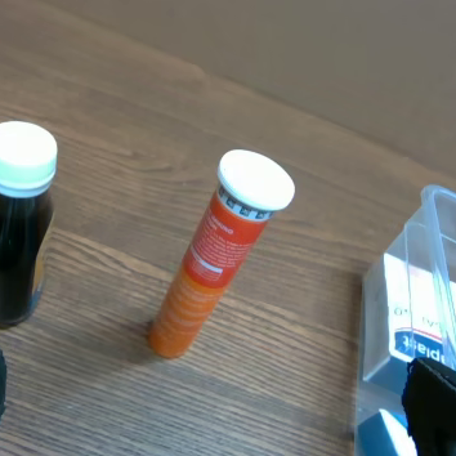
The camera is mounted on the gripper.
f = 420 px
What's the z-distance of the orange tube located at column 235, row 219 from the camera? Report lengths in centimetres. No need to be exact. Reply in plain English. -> The camera is 17 cm from the orange tube located at column 235, row 219.
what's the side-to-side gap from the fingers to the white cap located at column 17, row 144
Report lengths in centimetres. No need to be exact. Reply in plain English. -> It's 8 cm left.
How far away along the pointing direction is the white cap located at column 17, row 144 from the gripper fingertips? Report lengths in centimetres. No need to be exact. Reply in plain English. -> Roughly 10 cm ahead of the tips.
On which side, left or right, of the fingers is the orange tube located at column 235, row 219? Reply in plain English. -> I'd say right.
